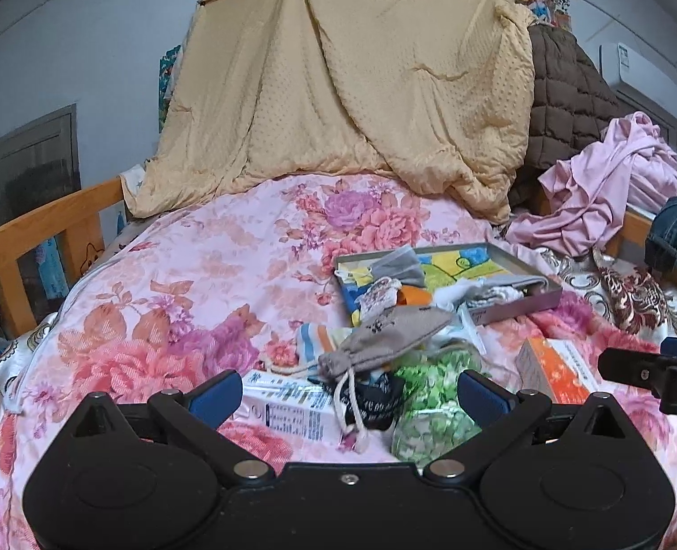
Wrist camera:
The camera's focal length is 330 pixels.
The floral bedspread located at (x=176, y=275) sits 16.8 inches from the camera.
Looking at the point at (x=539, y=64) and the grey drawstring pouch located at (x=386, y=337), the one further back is the point at (x=539, y=64).
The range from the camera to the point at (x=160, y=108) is 43.4 inches.
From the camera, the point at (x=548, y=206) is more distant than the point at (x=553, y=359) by 18.1 inches.
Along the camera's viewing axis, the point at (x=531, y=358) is 13.6 inches out.
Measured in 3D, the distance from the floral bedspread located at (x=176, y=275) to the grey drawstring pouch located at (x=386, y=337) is 11.7 inches.
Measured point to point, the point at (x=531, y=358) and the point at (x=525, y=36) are 36.3 inches apart.
